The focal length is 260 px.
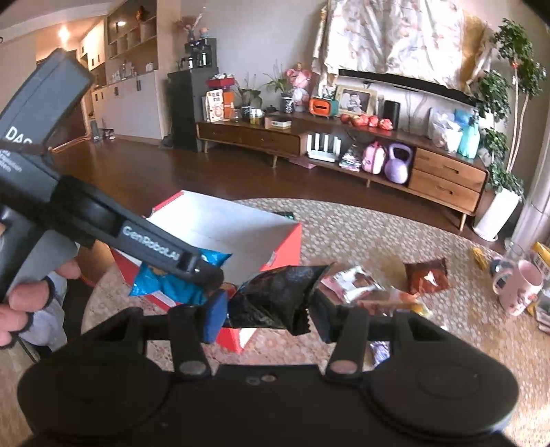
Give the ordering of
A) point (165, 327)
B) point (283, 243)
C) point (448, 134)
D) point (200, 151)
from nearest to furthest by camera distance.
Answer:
1. point (165, 327)
2. point (283, 243)
3. point (448, 134)
4. point (200, 151)

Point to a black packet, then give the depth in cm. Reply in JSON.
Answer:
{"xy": [275, 296], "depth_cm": 12.5}

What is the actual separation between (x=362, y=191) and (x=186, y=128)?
6.200ft

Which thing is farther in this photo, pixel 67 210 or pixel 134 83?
pixel 134 83

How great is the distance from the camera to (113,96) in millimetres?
3071

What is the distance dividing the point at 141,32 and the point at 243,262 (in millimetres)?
3449

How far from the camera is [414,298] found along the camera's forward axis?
0.37 metres

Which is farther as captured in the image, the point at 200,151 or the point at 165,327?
the point at 200,151

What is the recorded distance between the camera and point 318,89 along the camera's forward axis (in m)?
1.70

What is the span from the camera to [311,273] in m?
0.13

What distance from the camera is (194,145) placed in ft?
8.29

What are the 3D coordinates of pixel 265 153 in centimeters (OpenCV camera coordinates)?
(-4.0, -77.8, 240.6)

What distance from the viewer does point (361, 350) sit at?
64 mm

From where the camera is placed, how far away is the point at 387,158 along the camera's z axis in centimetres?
157.6

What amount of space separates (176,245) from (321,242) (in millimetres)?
457

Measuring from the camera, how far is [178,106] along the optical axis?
236.8 cm

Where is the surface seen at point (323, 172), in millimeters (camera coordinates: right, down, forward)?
(451, -510, 2060)

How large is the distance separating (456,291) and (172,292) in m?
0.52
